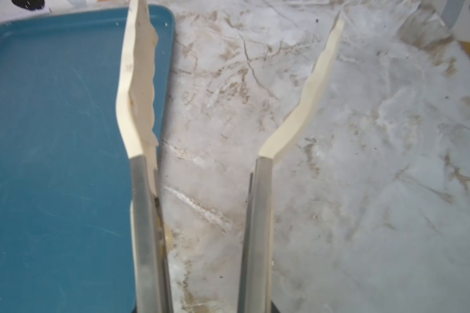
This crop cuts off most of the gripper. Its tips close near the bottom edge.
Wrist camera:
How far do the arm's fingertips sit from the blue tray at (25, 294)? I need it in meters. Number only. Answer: 0.160
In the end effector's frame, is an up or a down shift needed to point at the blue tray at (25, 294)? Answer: down
